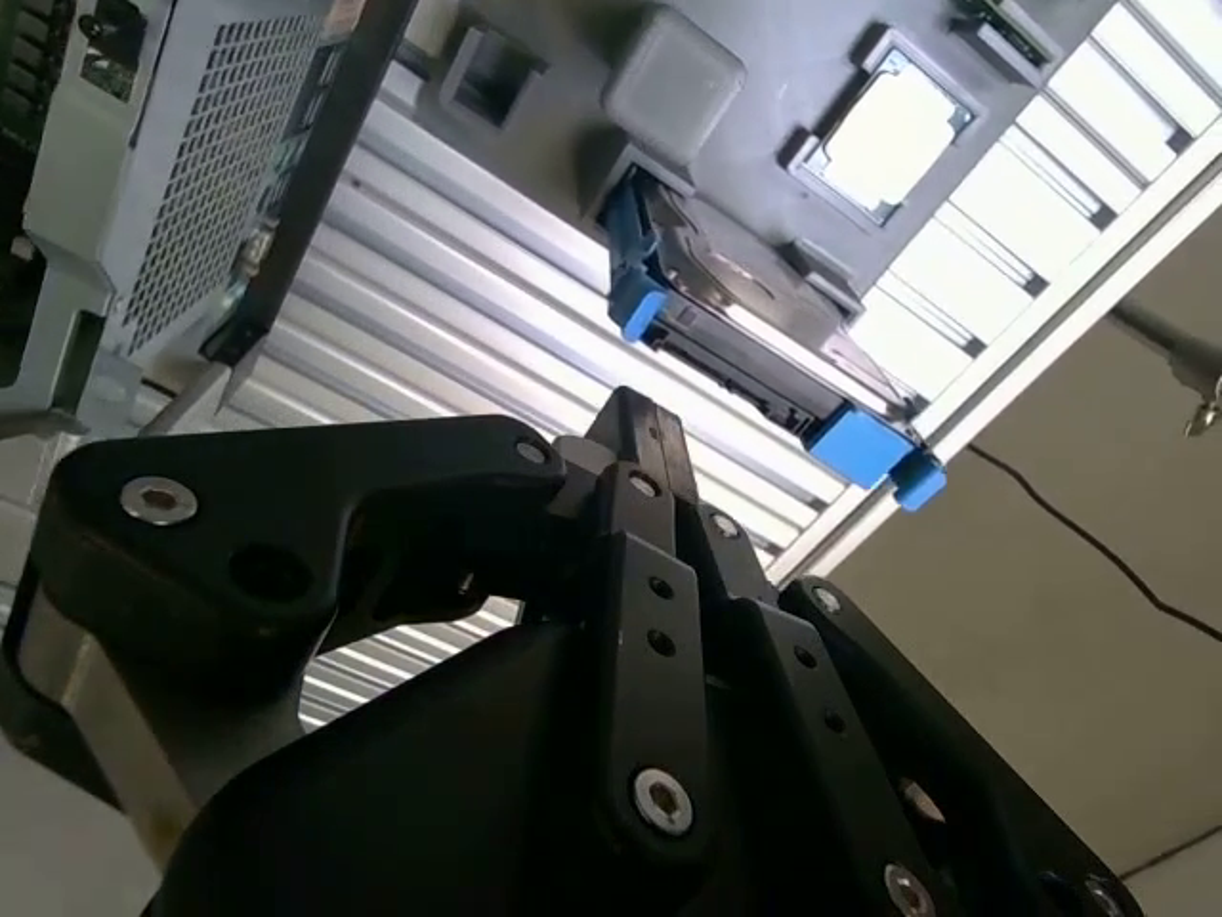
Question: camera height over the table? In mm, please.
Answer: It's 350 millimetres up.

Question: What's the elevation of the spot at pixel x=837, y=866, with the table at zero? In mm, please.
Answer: Its height is 315 millimetres.

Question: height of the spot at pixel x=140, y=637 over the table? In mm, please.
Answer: It's 302 millimetres up.

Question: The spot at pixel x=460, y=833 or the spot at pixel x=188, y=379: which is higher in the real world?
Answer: The spot at pixel x=460, y=833 is higher.

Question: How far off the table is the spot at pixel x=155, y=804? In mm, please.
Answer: It's 312 millimetres up.

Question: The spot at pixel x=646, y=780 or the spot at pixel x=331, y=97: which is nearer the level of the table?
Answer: The spot at pixel x=331, y=97 is lower.

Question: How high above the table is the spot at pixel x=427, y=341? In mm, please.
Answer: It's 0 millimetres up.

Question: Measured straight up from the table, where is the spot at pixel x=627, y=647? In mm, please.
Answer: It's 295 millimetres up.

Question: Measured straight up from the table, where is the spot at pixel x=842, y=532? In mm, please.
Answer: Its height is 0 millimetres.

